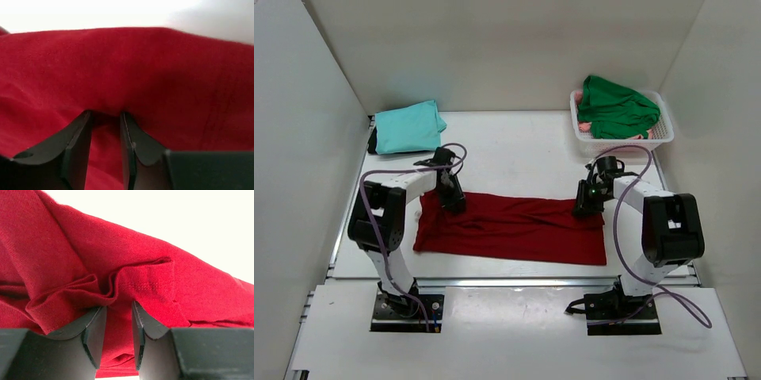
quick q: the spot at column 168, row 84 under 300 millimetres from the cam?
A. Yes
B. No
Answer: A
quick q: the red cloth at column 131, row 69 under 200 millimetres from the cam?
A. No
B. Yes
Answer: B
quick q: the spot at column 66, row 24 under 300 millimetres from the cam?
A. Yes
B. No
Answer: A
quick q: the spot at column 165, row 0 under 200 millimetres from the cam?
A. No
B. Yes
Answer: B
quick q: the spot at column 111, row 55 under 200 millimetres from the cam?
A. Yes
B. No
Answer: A
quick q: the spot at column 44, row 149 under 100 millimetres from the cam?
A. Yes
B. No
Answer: A
